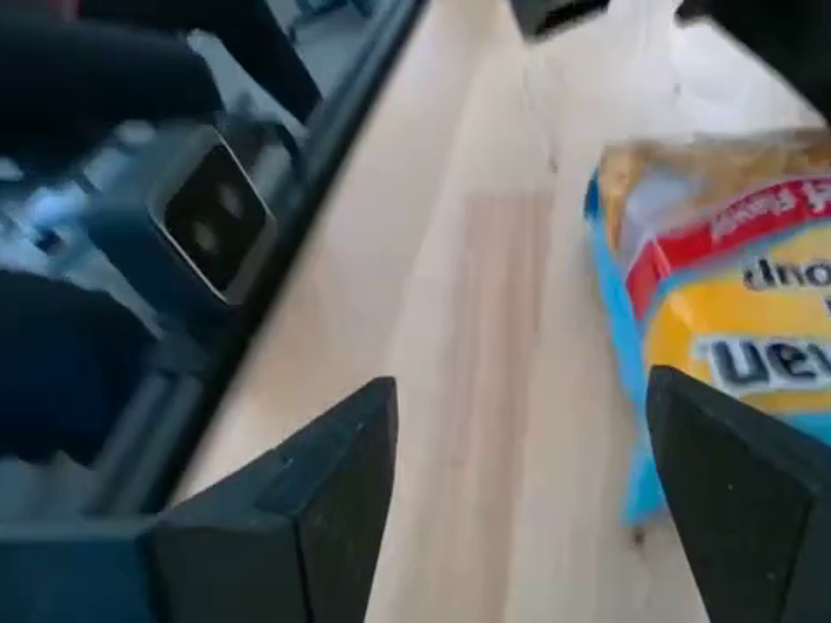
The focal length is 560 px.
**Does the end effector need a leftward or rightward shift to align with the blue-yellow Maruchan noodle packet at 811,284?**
right

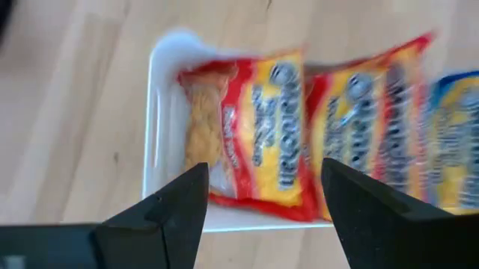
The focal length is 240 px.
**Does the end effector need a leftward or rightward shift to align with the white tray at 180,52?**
left

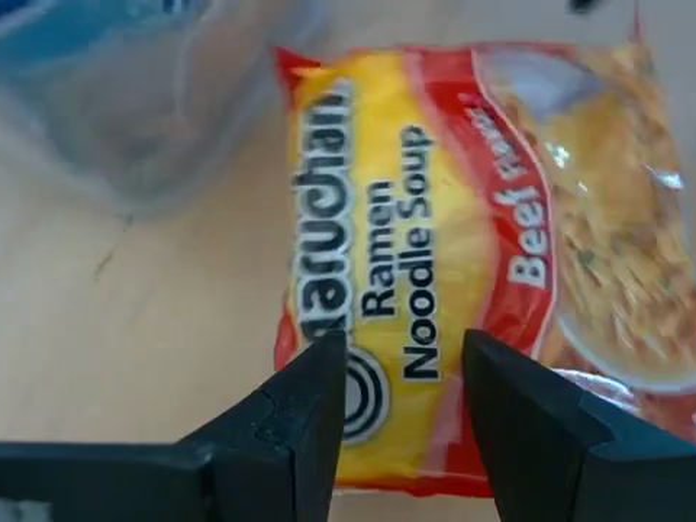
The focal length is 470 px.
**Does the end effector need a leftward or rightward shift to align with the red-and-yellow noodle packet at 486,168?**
right

